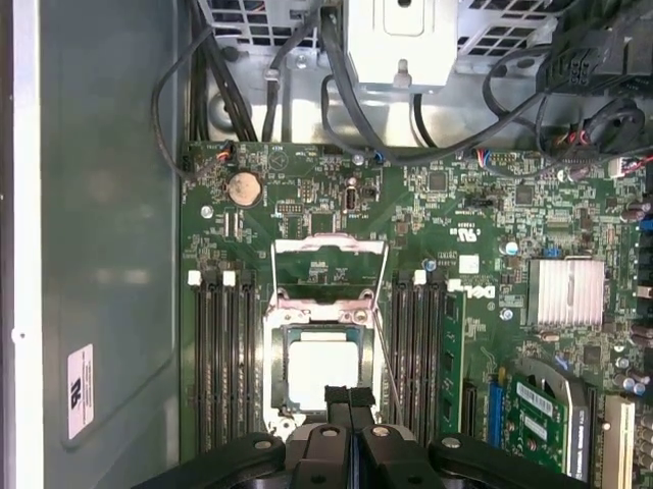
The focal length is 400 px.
depth check: point <353, 449> vs the motherboard at <480, 218>, which is farther
Tell me briefly. -> It's the motherboard at <480, 218>.
depth check: point <247, 467> vs the cpu at <323, 372>, which is farther
Tell me briefly. -> It's the cpu at <323, 372>.
depth check: point <476, 372> vs point <21, 454>, which is farther
Tell me briefly. -> It's point <476, 372>.
depth check: point <4, 215> vs the finned heatsink at <570, 290>, which is farther
Tell me briefly. -> It's the finned heatsink at <570, 290>.
Distance of point <328, 199> from the lens? Tell me briefly. -> Somewhere near 258 mm.
quick q: point <181, 392> under 540 mm from the cam? (Y/N) -> Y.
Distance, the motherboard at <480, 218> to point <353, 449>? Tell me briefly. -> Around 192 mm.
